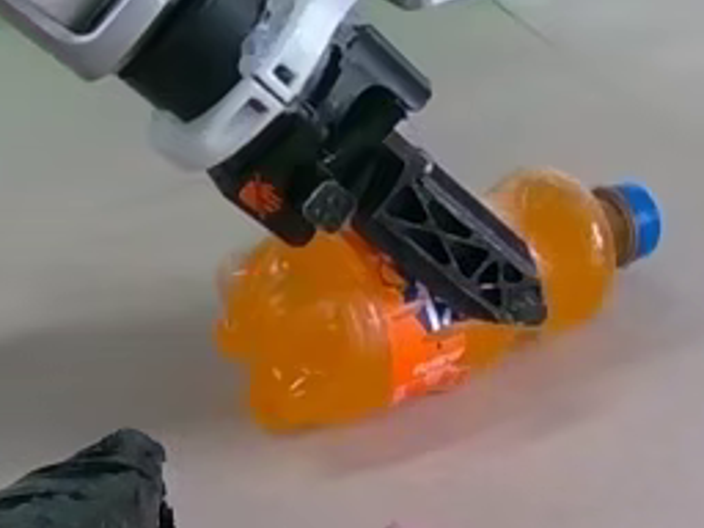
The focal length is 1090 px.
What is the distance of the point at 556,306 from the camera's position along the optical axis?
1.207 ft

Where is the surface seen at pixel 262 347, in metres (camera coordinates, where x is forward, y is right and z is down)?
(0.326, -0.026, 0.025)

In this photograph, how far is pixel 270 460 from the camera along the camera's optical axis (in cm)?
32.9

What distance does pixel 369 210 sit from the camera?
0.976 feet

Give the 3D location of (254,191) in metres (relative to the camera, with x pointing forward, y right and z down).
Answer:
(0.295, -0.026, -0.019)

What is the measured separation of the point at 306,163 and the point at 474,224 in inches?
2.22

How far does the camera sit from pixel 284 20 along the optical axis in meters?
0.274

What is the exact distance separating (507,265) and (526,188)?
0.054m

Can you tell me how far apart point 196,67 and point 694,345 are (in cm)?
20.8

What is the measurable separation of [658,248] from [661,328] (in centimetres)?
5.9

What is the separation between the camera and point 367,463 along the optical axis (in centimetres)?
32.8

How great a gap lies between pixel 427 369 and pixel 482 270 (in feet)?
0.114

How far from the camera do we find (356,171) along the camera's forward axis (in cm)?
29.4

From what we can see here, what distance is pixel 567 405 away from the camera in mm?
353

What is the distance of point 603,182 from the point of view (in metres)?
0.487

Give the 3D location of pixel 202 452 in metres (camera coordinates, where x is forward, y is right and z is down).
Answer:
(0.331, -0.046, 0.058)

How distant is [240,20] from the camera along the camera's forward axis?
0.905 feet
